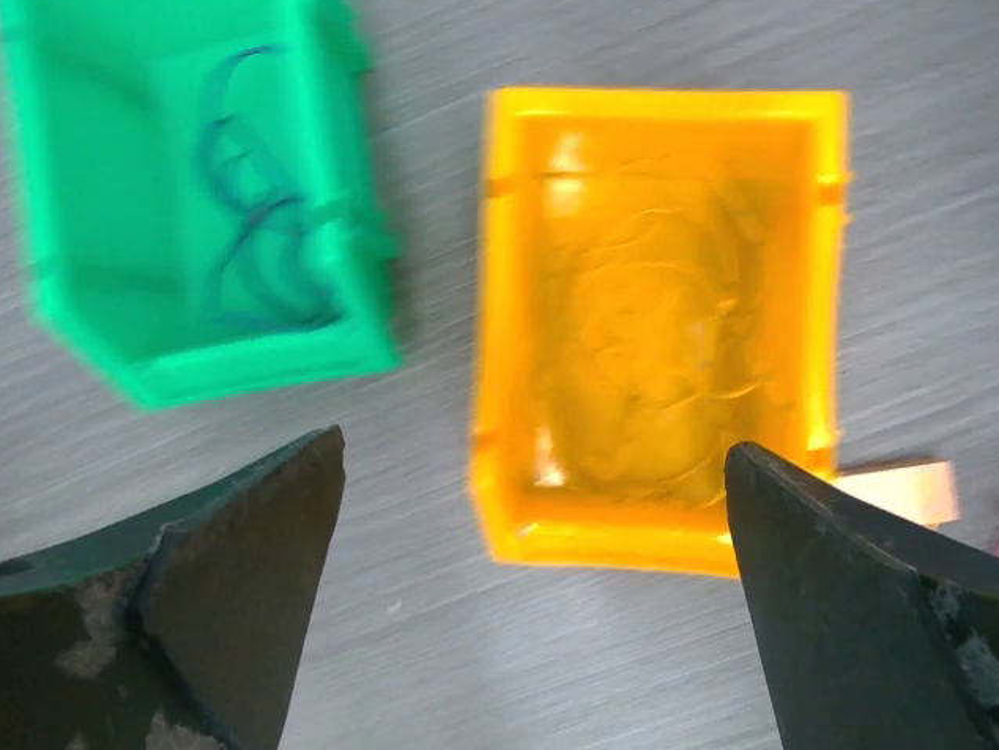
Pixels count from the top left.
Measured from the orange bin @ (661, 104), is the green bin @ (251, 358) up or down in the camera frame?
down
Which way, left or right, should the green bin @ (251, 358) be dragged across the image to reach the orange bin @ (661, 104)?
right
